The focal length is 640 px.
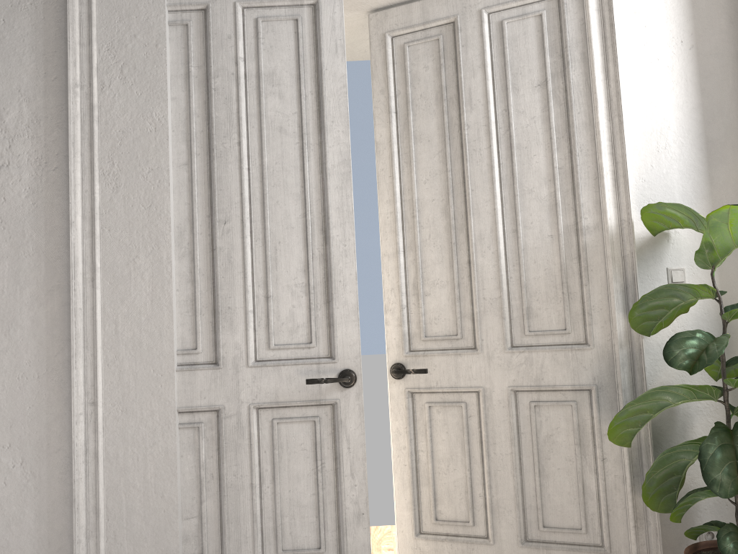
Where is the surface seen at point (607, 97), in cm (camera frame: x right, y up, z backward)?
(104, 81, -280)

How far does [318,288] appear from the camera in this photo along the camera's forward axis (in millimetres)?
2766

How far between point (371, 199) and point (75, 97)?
40559 millimetres

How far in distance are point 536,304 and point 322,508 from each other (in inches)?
50.7

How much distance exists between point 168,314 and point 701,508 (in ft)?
7.79

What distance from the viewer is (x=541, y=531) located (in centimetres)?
281

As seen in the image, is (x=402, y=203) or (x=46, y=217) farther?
(x=402, y=203)

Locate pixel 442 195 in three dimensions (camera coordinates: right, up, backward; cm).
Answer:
(36, 42, -308)

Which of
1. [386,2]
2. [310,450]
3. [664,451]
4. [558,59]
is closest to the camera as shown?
[664,451]

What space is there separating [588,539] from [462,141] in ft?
6.13

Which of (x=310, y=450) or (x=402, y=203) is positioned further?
(x=402, y=203)

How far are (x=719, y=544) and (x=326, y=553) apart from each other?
4.85 ft

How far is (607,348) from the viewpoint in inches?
107

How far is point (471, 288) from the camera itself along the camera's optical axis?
2992 mm

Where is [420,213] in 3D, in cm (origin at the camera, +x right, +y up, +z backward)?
(25, 33, -312)

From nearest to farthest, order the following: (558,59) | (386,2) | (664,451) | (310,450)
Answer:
(664,451)
(310,450)
(558,59)
(386,2)

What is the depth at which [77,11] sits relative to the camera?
2.80m

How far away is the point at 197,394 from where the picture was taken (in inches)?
106

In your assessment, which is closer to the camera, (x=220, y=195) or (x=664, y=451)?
(x=664, y=451)

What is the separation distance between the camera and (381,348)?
4420 centimetres

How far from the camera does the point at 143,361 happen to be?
8.85 ft

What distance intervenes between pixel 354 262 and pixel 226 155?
73 cm

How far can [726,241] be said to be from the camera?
7.50 feet
